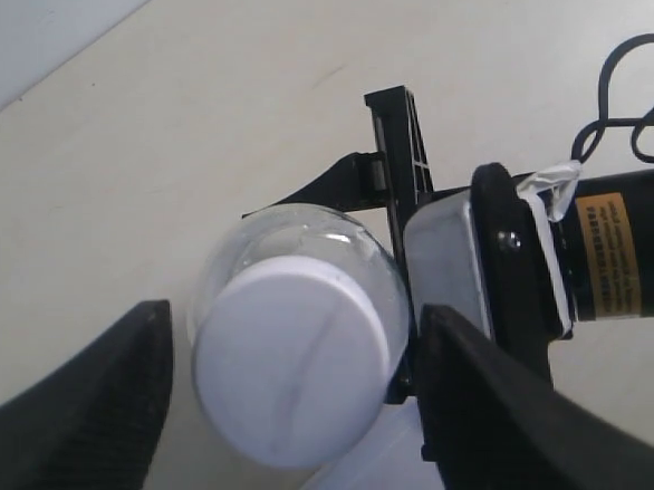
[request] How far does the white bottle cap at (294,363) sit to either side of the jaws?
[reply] Left 2 millimeters
